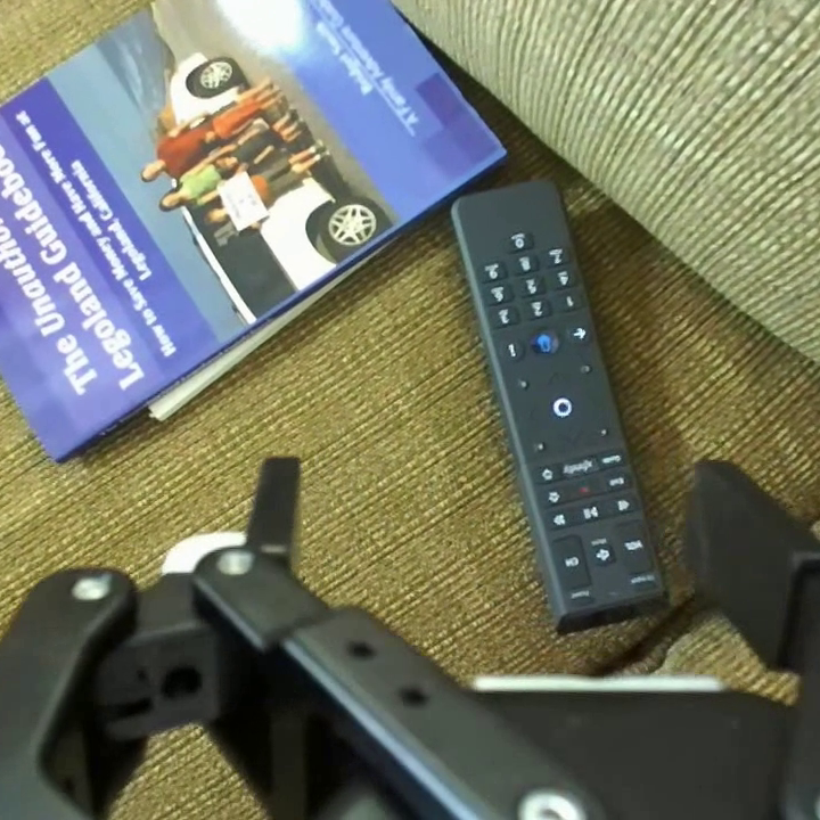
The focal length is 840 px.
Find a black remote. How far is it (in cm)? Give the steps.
Pixel: (530, 297)
Edges: (501, 187), (614, 621)
Span in pixels = sqrt((614 - 501)^2 + (621 - 187)^2) = 448 px
Real span: about 17.8 cm
Depth = focal length * real span / span in pixels = 840 * 17.8 / 448 = 33.4 cm
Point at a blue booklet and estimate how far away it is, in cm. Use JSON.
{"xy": [216, 157], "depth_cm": 36.2}
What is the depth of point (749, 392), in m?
0.344
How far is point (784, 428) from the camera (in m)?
0.344
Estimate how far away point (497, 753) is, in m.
0.075
